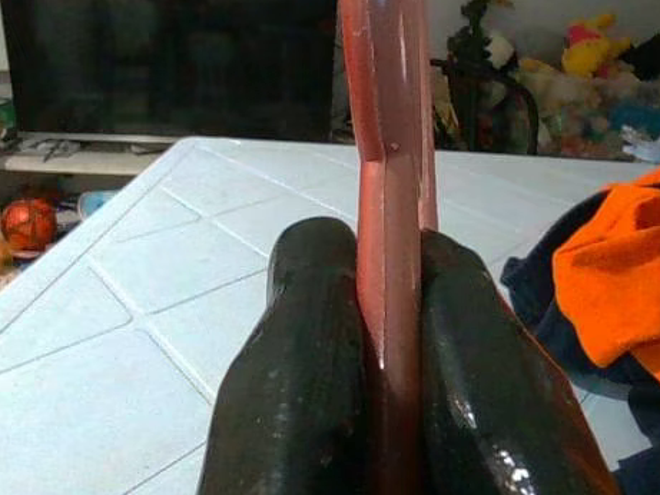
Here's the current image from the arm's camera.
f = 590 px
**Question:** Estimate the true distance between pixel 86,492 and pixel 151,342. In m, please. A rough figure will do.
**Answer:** about 0.11 metres

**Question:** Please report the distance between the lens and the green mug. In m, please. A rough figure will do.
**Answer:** no green mug visible

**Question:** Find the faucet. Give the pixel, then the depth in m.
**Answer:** can't see any faucet

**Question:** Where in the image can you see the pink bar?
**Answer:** 388,108

